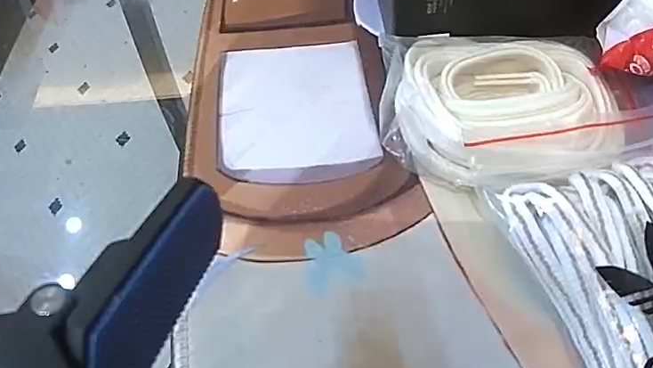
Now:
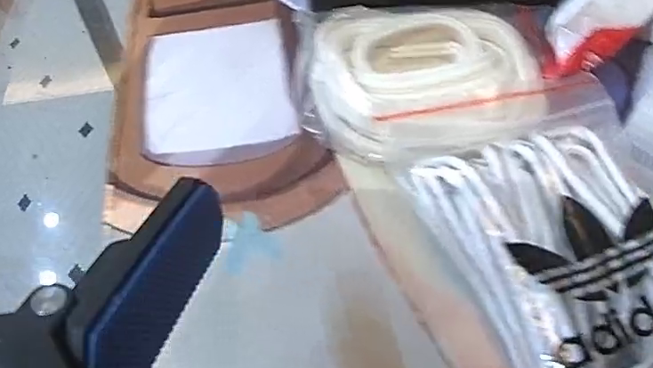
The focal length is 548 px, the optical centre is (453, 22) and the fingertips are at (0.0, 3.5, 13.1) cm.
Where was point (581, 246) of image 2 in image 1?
out of view
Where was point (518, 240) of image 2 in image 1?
[606, 263]
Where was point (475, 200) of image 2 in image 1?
[564, 226]
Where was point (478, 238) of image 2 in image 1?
[567, 263]
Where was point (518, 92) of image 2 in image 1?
[598, 123]
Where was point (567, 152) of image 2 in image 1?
[649, 182]
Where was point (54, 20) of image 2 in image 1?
[95, 28]
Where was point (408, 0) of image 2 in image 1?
[491, 30]
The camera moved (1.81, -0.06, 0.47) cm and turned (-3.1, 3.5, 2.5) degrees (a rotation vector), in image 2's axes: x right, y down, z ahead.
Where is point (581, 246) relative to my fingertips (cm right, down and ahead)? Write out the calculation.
Match in image 1: out of view, so can't triangulate
Depth ≈ 12.7 cm
Right of the camera ≈ 3.2 cm
Down from the camera ≈ 5.6 cm
Offset = (right, down, depth) - fingertips = (3.2, 5.6, 12.7) - (0.0, 3.5, 13.1) = (3.2, 2.1, -0.4) cm
Between the fingers? no
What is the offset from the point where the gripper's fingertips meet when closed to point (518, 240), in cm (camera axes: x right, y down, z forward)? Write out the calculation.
Match in image 1: (606, 263)
Lens distortion: too large to triangulate
Depth ≈ 12.6 cm
Right of the camera ≈ 1.6 cm
Down from the camera ≈ 5.3 cm
Offset = (right, down, depth) - fingertips = (1.6, 5.3, 12.6) - (0.0, 3.5, 13.1) = (1.6, 1.8, -0.5) cm
Between the fingers? maybe
